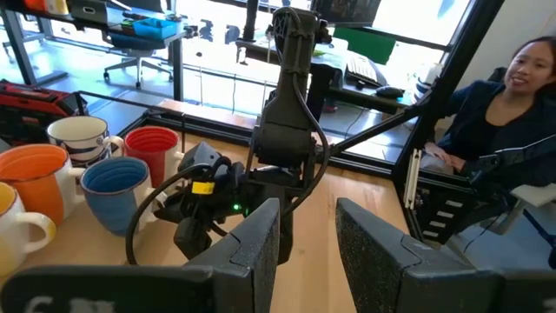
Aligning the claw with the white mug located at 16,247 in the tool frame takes 33.9 cm to the left and 16.5 cm down.
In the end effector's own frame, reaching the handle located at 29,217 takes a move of 31.5 cm to the left, 12.6 cm down and 19.6 cm forward.
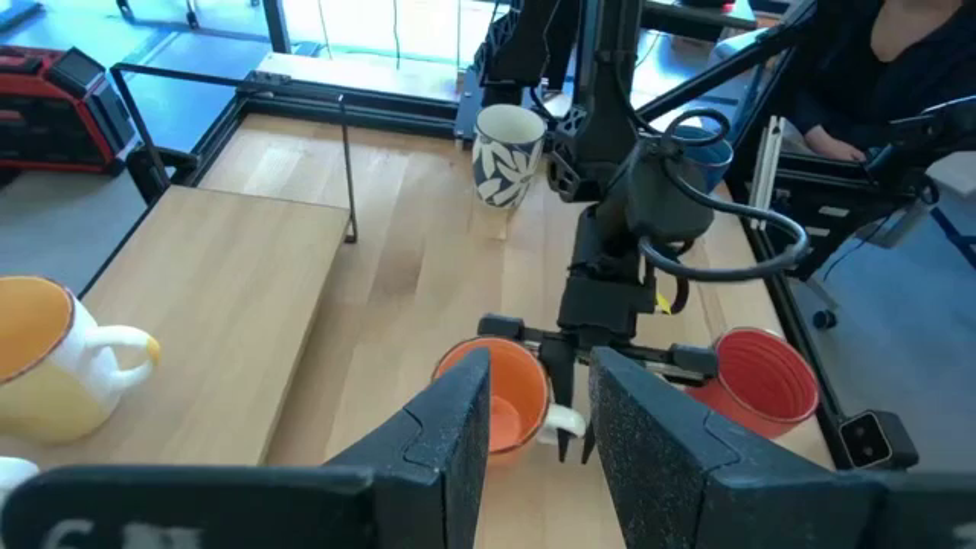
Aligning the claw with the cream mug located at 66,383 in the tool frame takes 27.7 cm to the left and 11.0 cm down.
